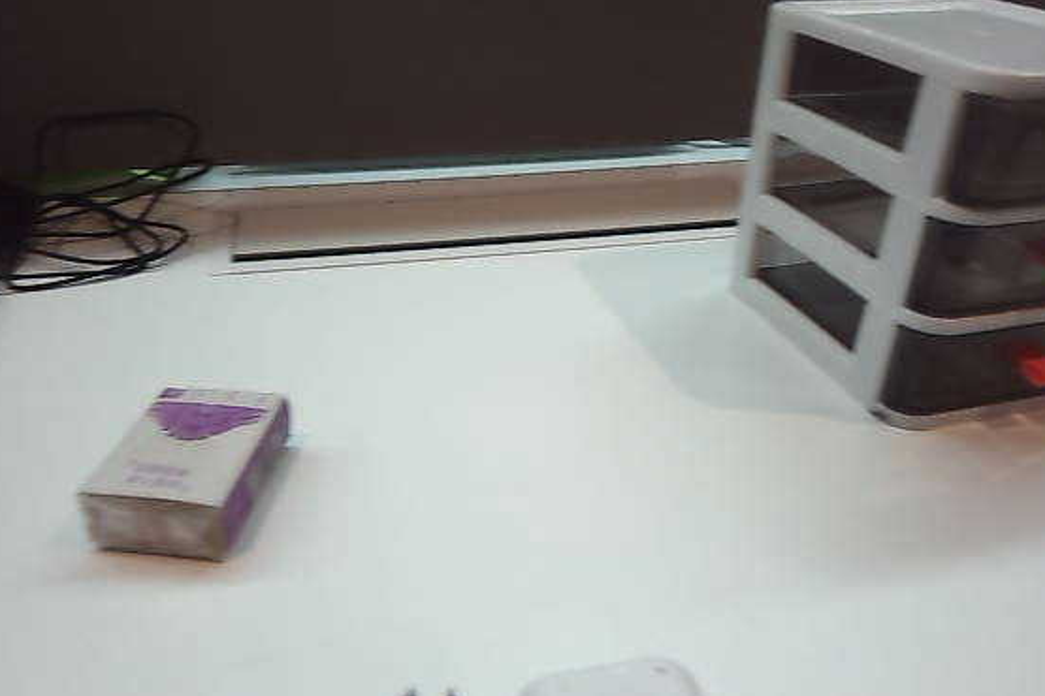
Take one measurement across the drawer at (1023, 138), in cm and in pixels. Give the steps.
Actual size ~ 4.1 cm
Edges: (1023, 102), (1023, 202)
Size in the image = 202 - 102 = 100 px
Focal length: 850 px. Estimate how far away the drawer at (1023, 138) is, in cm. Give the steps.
Depth = focal length * actual size / size in the image = 850 * 4.1 / 100 = 34.8 cm
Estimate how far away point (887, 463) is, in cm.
37.9
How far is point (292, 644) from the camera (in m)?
0.289
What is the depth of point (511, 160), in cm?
69.0
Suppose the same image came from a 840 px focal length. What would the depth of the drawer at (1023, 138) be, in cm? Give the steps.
Depth = focal length * actual size / size in the image = 840 * 4.1 / 100 = 34.4 cm
